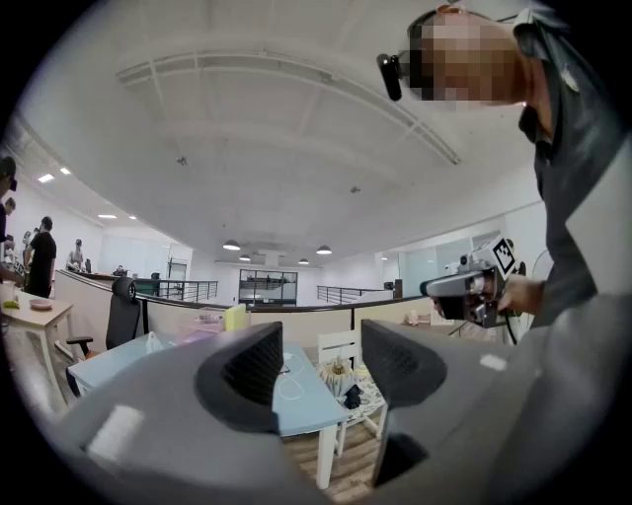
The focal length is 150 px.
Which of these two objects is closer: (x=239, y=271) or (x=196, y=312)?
(x=196, y=312)

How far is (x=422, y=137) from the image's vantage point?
1.801 m

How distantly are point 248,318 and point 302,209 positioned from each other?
3.828 meters

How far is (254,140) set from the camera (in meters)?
2.175

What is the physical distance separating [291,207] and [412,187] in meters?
3.266

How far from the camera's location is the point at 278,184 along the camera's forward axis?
3.311 metres

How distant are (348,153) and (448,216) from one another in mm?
2359

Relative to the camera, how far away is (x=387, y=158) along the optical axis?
2.511 m

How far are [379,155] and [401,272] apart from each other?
13.640ft

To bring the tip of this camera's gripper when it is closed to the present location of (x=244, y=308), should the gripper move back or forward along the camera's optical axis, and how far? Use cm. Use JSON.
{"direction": "forward", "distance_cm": 74.7}

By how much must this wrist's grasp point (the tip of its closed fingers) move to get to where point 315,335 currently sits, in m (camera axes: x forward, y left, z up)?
(1.074, 0.039, -0.671)

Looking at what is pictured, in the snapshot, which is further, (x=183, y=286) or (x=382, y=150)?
(x=183, y=286)

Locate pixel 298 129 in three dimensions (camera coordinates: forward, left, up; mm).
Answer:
(2060, 339, 2048)

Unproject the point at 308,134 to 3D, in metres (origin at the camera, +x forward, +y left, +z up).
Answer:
(2.154, 0.179, 2.014)

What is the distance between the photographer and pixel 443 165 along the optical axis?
92.60 inches

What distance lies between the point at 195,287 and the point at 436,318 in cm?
684.1

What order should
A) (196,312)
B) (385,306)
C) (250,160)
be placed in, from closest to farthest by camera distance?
1. (196,312)
2. (385,306)
3. (250,160)

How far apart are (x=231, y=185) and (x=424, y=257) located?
6249 mm

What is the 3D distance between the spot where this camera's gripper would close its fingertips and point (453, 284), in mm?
203

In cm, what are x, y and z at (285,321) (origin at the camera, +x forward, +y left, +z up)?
(113.1, 26.9, -56.3)

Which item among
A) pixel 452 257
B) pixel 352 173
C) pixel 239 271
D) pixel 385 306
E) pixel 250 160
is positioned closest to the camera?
pixel 385 306

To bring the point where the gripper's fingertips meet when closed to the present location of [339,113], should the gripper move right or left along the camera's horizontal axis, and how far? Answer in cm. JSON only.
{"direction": "right", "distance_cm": 30.1}

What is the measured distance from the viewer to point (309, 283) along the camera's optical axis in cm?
734.2

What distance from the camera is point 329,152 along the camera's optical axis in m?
2.498

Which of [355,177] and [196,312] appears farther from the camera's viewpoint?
[355,177]

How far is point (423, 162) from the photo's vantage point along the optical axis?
7.982ft

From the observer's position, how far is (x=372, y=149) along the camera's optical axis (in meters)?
2.367
